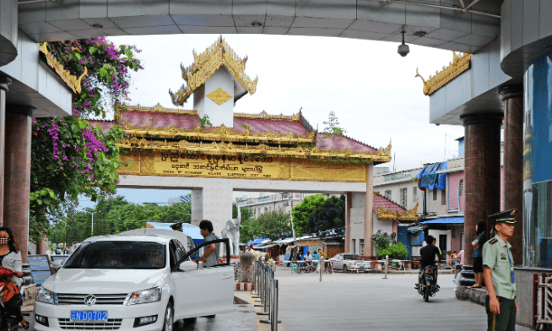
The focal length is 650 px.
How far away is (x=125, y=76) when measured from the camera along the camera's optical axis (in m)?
18.7

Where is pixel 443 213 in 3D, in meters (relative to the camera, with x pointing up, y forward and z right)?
(-3.26, 44.28, 11.44)

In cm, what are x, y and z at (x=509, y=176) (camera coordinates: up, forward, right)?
(-20, 1254, 451)

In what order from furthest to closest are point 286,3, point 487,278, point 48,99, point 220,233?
point 220,233 > point 48,99 > point 286,3 > point 487,278

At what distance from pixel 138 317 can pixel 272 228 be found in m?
64.6

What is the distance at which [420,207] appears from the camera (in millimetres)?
47469

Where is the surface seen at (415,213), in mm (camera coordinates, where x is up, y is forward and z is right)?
(-2762, 37562, 8091)

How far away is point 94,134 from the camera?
1853 centimetres

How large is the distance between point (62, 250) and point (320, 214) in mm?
27456

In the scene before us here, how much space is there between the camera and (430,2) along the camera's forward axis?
451 inches

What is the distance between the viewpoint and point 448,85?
1555 cm

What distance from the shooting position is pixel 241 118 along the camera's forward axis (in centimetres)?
3475

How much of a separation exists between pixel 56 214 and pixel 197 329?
1261cm

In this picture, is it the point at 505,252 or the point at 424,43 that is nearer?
the point at 505,252

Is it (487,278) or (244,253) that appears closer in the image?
(487,278)

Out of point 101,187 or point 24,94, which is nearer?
point 24,94

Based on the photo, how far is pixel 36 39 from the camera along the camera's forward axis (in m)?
12.4

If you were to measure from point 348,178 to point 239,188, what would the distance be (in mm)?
5538

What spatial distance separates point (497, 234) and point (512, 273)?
1.43 feet

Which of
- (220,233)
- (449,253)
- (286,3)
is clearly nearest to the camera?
(286,3)

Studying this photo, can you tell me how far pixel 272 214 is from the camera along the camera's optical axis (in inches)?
2931

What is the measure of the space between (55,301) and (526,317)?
7.21 meters

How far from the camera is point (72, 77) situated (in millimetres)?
14930
